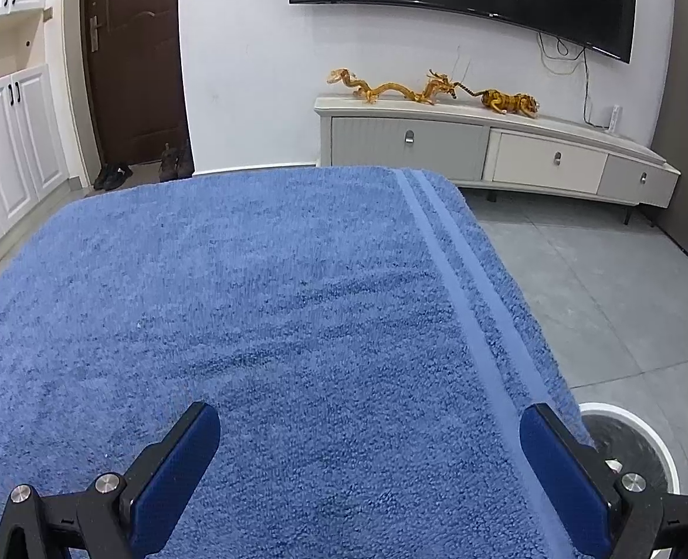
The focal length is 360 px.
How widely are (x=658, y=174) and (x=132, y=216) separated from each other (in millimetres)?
2091

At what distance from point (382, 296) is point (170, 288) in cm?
17.4

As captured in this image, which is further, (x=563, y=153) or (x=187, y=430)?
(x=563, y=153)

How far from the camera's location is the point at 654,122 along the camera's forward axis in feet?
4.407

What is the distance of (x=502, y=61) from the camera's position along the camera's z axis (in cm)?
127.3

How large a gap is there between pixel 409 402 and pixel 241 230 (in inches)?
9.41

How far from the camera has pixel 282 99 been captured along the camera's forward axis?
139.0 centimetres

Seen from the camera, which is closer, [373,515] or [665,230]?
[373,515]

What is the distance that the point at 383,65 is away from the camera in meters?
1.311

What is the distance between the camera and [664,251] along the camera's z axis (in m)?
1.277

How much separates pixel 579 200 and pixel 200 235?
196.2 cm

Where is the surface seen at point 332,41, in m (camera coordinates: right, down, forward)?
(-0.064, -0.971, 1.243)

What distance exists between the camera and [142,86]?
1772 mm

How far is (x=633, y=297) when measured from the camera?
3.271ft

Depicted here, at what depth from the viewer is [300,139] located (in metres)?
1.505

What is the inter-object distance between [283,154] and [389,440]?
1544 millimetres

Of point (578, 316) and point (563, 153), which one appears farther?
point (563, 153)

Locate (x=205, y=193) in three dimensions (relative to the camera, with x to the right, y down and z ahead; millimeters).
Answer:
(-175, -110, 423)

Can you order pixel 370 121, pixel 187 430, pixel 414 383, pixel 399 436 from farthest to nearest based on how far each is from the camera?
1. pixel 370 121
2. pixel 414 383
3. pixel 399 436
4. pixel 187 430

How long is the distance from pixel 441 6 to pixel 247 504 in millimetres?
1579

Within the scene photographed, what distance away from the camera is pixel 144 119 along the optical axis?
6.249ft

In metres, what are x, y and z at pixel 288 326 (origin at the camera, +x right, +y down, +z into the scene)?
(-0.038, 0.032, 0.242)

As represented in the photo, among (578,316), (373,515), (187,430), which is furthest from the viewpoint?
(578,316)
